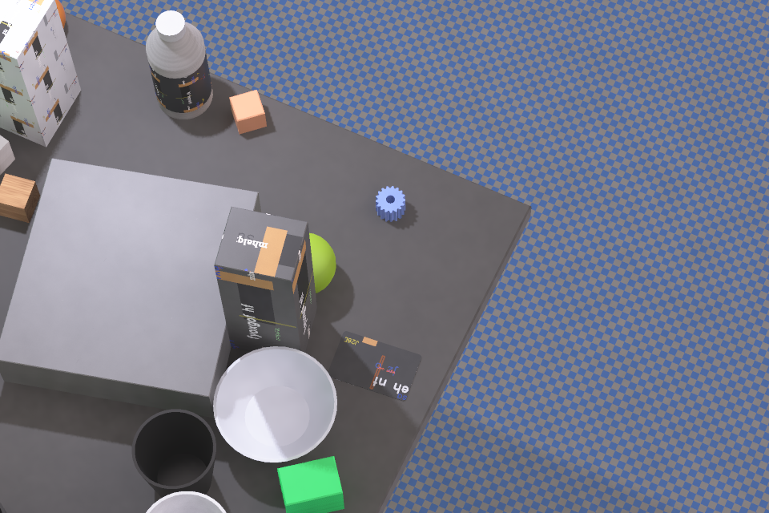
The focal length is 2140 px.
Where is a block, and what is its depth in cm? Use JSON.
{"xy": [18, 198], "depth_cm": 226.5}
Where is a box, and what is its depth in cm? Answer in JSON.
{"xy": [122, 288], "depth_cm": 219.1}
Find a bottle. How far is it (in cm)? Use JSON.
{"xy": [179, 66], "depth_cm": 224.3}
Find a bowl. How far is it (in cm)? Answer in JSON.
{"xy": [275, 404], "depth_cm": 219.5}
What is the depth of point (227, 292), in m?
2.094
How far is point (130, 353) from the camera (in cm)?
216.0
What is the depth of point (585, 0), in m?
3.300
